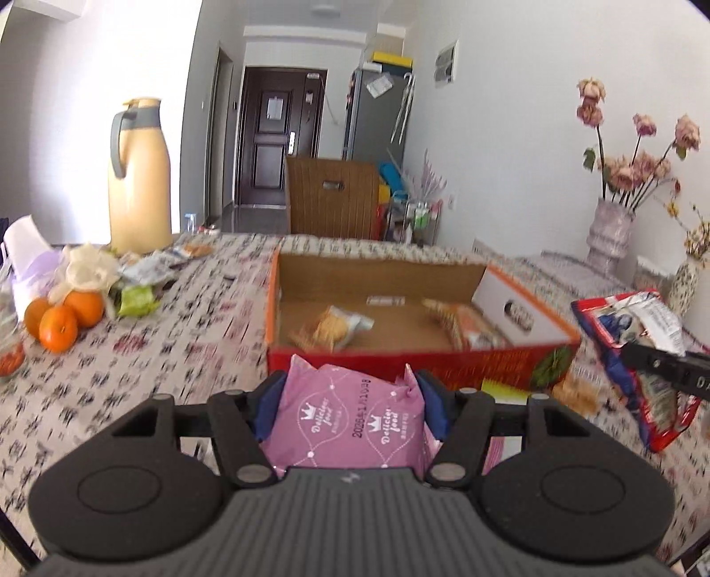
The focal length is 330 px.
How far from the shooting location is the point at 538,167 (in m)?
1.167

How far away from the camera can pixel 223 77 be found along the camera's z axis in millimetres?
3111

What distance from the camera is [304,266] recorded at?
43.7 centimetres

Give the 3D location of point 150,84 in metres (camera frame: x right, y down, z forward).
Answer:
(-1.627, -1.711, 1.905)

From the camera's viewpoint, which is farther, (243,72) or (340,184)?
(243,72)

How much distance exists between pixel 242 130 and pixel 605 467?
4953 millimetres

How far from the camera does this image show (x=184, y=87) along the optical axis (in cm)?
200.0

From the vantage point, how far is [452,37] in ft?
5.832

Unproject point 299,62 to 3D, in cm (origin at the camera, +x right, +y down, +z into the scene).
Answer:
(-72.8, -323.5, 373.5)

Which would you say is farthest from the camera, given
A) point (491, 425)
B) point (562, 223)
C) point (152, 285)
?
point (562, 223)

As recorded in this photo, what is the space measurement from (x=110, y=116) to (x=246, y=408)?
3122 mm

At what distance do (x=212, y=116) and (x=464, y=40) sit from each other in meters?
2.638

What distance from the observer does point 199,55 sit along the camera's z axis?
2.070 m

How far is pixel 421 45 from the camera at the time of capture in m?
2.377

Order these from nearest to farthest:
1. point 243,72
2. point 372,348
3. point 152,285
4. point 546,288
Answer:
point 372,348 < point 152,285 < point 546,288 < point 243,72

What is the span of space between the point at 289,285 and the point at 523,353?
0.994ft

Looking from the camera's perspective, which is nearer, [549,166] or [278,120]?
[549,166]

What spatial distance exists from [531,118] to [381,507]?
62.66 inches

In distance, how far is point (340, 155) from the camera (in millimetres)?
4428

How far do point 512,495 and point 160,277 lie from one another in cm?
48.3

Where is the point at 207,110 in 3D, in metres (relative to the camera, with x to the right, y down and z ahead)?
(-1.438, -1.848, 2.718)

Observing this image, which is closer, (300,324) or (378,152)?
(300,324)

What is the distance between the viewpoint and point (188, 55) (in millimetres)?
1879
